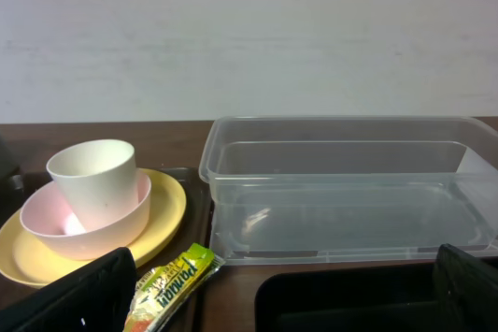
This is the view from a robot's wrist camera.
Is the end effector offset to the right relative to the plate @ (26, 262)?
(A) Yes (B) No
A
Looking at this shot, are the fingertips on the left side of the white cup @ (99, 174)?
(A) Yes (B) No
B
Would the fingertips undershoot the level of the plate @ (26, 262) were the gripper moved 4.1 in forward along its axis?
(A) Yes (B) No
A
Judging by the image, which way, down or up, should the plate @ (26, 262) go to reach the white cup @ (99, 174)?
(A) down (B) up
B
